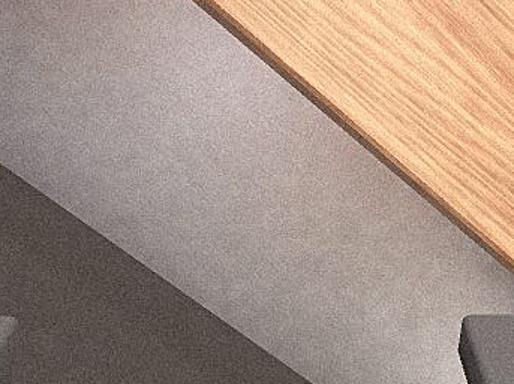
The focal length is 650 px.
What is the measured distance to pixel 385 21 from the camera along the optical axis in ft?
0.851

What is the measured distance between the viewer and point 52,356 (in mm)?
564

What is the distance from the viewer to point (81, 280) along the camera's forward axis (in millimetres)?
770

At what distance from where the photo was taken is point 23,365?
1.709 ft

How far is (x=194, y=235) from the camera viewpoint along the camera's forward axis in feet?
3.344

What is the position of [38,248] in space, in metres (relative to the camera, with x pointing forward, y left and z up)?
(0.763, 0.244, -0.063)

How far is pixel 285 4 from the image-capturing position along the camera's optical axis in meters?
0.252

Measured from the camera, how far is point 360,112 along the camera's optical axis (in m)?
0.264

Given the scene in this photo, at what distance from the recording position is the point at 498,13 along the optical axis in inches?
10.47

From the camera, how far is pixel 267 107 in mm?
1002
